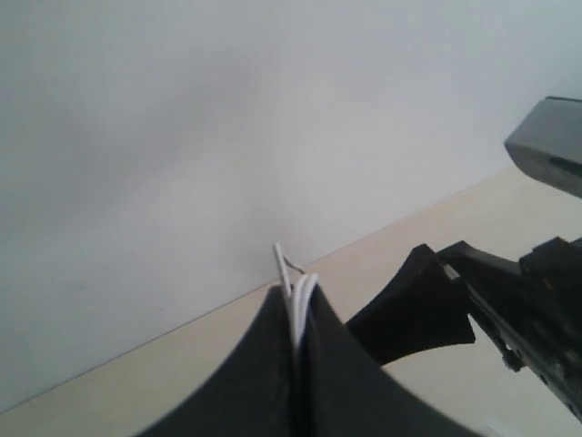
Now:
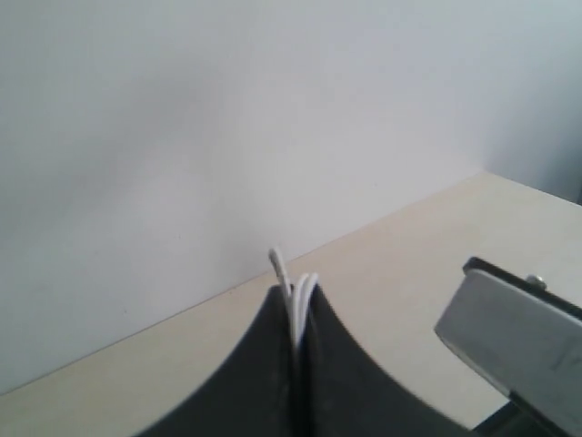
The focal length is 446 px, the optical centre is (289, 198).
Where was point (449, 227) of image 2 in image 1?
[486, 220]
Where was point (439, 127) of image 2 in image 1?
[473, 118]
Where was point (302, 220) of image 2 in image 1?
[333, 217]
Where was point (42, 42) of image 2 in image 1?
[78, 49]
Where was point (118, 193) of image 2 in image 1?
[153, 193]
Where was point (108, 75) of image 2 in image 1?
[141, 78]
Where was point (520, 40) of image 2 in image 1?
[556, 25]
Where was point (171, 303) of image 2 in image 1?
[206, 301]
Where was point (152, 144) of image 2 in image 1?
[184, 144]
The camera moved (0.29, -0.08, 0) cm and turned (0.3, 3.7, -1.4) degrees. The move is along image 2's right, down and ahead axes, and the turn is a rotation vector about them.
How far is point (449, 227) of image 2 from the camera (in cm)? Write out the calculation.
In image 1: (486, 220)
Lens distortion: small
Corrected for the turn = (486, 220) rotated by (-0.3, -3.7, 1.4) degrees = (452, 226)
Disparity in x = 452 - 449 = 3 px, too small to triangulate
Estimated depth ≈ 83.4 cm
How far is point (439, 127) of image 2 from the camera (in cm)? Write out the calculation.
In image 1: (473, 118)
Lens distortion: small
Corrected for the turn = (473, 118) rotated by (-0.3, -3.7, 1.4) degrees = (442, 126)
Disparity in x = 442 - 439 = 3 px, too small to triangulate
Estimated depth ≈ 84.5 cm
